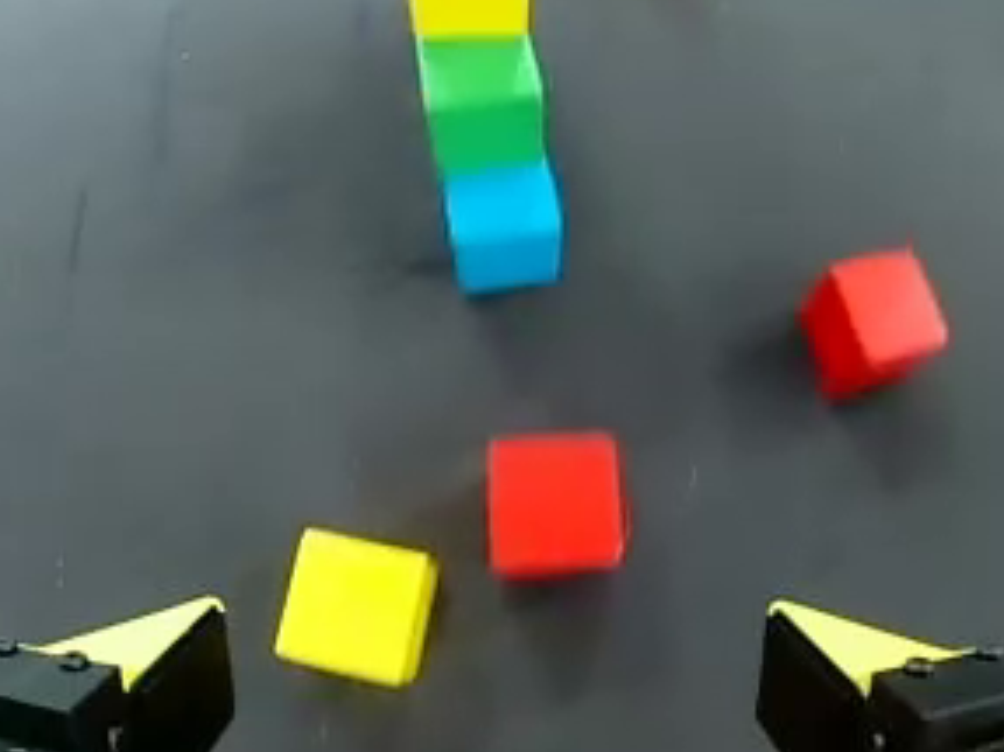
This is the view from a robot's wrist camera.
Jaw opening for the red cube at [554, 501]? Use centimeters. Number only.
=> 3.2
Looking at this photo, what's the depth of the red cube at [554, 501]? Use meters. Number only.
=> 0.168
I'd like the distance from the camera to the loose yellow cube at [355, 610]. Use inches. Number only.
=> 6.3
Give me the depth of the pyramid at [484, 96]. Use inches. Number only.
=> 7.0
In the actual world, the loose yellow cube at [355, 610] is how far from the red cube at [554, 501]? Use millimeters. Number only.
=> 53
